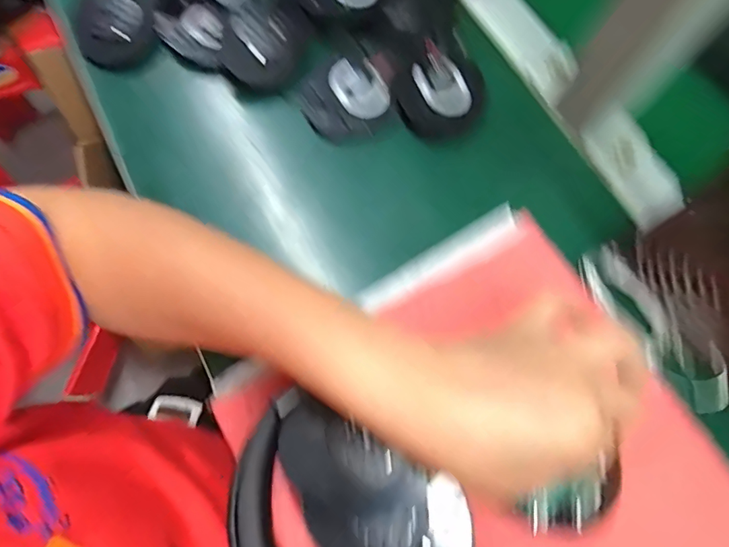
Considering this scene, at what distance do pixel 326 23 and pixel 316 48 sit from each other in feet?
0.07

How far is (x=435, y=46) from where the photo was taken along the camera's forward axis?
363 mm

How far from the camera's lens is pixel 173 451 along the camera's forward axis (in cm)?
30.3

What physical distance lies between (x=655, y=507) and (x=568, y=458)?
0.358 ft

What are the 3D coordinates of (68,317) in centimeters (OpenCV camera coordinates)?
(-14.5, 2.1, 22.1)

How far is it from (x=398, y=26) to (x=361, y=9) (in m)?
0.03

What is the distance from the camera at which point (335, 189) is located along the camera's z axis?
39.0 cm

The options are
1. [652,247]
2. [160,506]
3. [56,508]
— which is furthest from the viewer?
[652,247]

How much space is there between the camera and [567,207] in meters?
0.35

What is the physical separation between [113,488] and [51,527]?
4.3cm

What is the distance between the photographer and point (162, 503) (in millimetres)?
252

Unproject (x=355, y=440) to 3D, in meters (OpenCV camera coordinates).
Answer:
(-0.005, 0.083, 0.238)

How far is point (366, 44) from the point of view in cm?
35.5

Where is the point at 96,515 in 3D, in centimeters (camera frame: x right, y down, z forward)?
(-12.0, 10.8, 20.3)

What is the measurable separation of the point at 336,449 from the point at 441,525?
6.2 centimetres

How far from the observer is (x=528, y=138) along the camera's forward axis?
1.159 feet

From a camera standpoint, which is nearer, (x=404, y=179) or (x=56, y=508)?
(x=56, y=508)

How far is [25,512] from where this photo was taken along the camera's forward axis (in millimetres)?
173

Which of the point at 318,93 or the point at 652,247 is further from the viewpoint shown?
the point at 318,93

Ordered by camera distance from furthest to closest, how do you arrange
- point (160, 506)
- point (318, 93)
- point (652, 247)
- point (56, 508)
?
1. point (318, 93)
2. point (652, 247)
3. point (160, 506)
4. point (56, 508)

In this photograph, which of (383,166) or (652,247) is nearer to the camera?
(652,247)

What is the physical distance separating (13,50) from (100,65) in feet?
1.52

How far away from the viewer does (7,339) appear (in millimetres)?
193
